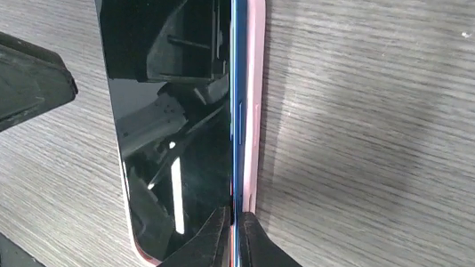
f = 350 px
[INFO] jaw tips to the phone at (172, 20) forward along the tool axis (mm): 43
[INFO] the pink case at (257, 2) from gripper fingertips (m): 0.08
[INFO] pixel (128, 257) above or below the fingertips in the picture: below
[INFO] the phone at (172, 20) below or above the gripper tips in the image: above
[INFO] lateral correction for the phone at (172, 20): left
